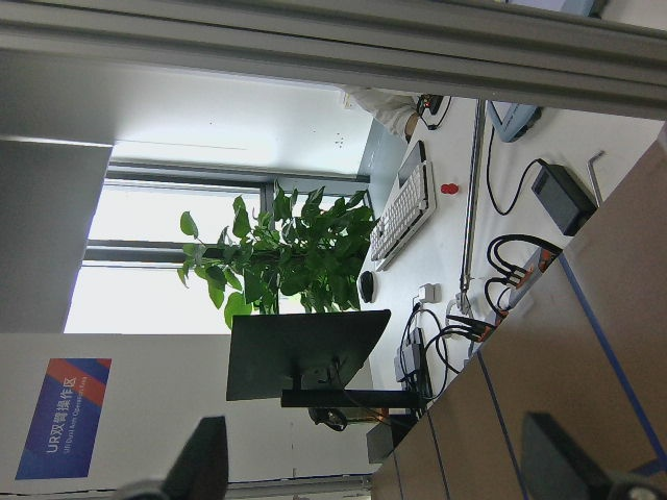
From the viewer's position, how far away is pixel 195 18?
0.958 ft

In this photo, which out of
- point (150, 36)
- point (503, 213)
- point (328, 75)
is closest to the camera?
point (150, 36)

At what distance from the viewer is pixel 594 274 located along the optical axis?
52.0 cm

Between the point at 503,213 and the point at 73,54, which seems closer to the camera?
the point at 73,54

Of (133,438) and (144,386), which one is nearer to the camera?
(133,438)

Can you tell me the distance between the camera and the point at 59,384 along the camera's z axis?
2440 millimetres

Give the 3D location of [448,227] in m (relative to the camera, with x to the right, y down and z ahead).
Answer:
(0.244, -0.048, 1.047)

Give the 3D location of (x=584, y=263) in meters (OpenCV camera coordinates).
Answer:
(0.275, 0.014, 0.536)

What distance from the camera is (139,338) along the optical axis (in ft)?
8.804

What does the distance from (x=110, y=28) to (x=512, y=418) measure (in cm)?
64.3

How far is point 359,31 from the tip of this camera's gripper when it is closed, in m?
0.248

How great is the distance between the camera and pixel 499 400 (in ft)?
2.274

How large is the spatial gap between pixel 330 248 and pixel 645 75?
9.076ft

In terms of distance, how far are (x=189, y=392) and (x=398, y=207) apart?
69.78 inches

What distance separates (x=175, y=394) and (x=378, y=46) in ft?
8.207

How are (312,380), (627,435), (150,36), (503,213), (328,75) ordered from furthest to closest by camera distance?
(312,380), (503,213), (627,435), (328,75), (150,36)

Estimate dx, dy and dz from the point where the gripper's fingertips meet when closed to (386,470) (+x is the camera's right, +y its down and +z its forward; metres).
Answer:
(0.110, 0.473, 1.007)

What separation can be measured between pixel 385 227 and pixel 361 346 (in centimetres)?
41.8

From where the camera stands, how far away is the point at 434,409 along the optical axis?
90.6 cm

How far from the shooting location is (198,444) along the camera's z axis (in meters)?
0.127

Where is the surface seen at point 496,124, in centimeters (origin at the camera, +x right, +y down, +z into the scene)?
(26.8, -21.0, 80.9)

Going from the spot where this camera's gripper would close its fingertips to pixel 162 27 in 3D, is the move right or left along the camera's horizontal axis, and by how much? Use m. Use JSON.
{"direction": "left", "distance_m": 0.117}

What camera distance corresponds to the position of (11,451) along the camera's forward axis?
2.195 metres

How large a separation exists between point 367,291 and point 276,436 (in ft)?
4.087

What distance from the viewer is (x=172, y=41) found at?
0.304 metres

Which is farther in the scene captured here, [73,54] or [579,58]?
[579,58]

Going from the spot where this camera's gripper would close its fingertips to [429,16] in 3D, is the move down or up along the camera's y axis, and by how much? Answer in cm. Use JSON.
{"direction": "up", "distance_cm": 20.8}
